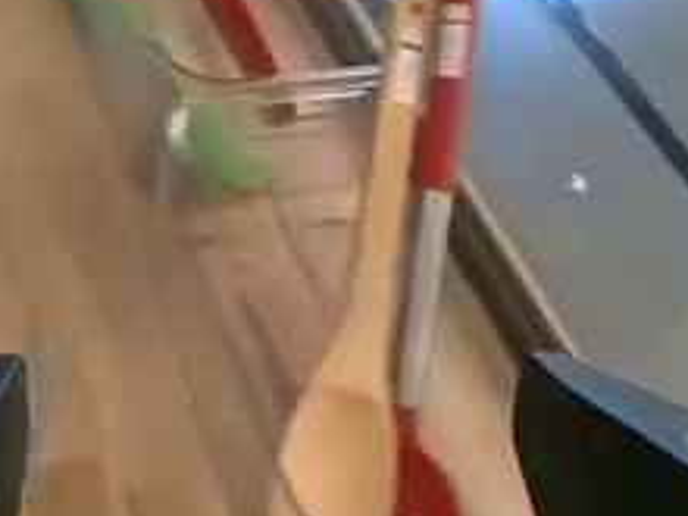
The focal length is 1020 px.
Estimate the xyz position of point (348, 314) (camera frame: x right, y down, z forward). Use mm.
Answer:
(0, 25, 471)

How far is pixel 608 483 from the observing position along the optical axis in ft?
0.303

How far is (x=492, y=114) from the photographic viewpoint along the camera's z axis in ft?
6.887

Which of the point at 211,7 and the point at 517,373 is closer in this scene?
the point at 517,373

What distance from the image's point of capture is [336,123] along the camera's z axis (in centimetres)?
64.6

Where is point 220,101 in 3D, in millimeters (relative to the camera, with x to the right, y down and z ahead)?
(-78, -97, 620)

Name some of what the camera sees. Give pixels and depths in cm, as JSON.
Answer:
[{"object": "red spatula", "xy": [423, 248], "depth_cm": 49.8}, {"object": "wooden spoon", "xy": [336, 473], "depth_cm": 45.5}]

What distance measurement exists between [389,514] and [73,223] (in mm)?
222

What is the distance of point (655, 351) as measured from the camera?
1843mm

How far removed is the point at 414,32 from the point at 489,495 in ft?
0.757

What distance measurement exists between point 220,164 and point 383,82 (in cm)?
12.4

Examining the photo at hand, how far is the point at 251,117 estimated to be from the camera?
24.55 inches

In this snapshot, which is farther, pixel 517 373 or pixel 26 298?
pixel 517 373

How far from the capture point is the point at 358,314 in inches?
18.61

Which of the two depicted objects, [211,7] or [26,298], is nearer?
[26,298]

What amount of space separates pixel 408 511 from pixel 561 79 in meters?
1.904

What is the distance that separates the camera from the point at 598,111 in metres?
2.223

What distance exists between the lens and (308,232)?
0.583 metres
